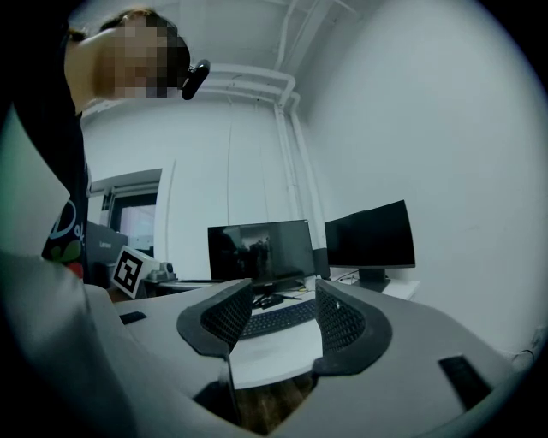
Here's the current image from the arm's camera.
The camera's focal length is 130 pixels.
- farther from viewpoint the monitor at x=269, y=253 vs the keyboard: The monitor.
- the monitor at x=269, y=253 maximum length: 609 mm.
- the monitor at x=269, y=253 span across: 353 mm.
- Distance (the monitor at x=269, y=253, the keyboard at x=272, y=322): 366 mm.
